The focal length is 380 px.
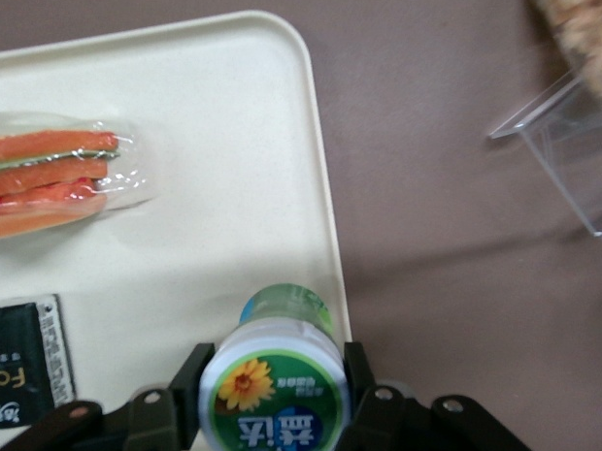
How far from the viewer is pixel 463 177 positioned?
232 millimetres

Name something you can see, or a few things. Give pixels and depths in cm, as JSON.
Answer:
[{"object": "wrapped sandwich", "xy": [59, 184], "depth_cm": 20.7}, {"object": "green gum", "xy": [274, 391], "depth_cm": 12.7}, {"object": "cream tray", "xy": [215, 142], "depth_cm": 23.4}, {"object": "small black pack", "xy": [20, 363], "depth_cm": 22.1}]

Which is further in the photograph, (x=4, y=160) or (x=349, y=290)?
(x=349, y=290)

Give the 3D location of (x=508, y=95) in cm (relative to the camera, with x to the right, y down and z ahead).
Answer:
(12.7, -8.0, 22.6)

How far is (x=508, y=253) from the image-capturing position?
0.234 metres

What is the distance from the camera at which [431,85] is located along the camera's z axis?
229 mm

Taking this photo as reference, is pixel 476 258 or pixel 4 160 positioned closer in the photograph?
pixel 4 160

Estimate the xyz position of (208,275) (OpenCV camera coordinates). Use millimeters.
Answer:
(-59, 32, 240)

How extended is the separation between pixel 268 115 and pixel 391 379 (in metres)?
0.182

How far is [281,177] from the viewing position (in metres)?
0.234

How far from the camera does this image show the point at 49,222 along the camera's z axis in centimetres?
20.4

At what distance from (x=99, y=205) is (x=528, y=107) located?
27.1cm

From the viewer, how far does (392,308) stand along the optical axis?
23.9 cm

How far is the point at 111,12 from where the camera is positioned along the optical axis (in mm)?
232

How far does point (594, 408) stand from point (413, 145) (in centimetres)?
20.8

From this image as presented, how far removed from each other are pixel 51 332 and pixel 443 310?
24.8cm

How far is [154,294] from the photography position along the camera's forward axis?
9.52 inches

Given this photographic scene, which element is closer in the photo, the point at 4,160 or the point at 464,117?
the point at 4,160
